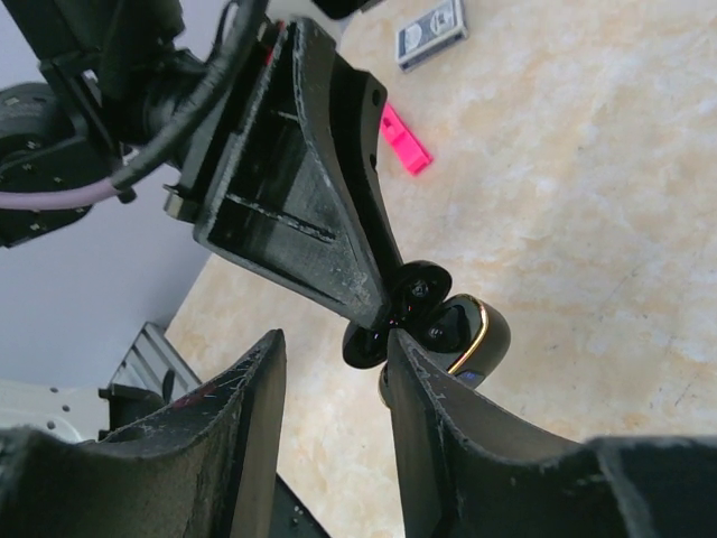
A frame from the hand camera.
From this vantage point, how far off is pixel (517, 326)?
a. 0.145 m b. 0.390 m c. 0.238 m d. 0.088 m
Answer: b. 0.390 m
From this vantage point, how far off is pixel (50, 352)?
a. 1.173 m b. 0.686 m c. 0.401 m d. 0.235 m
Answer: b. 0.686 m
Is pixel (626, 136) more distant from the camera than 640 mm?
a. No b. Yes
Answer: a. No
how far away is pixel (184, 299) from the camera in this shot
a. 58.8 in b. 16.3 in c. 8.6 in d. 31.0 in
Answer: d. 31.0 in
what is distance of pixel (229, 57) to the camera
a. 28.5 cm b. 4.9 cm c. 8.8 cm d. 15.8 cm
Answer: d. 15.8 cm
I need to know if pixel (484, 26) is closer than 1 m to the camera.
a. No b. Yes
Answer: b. Yes
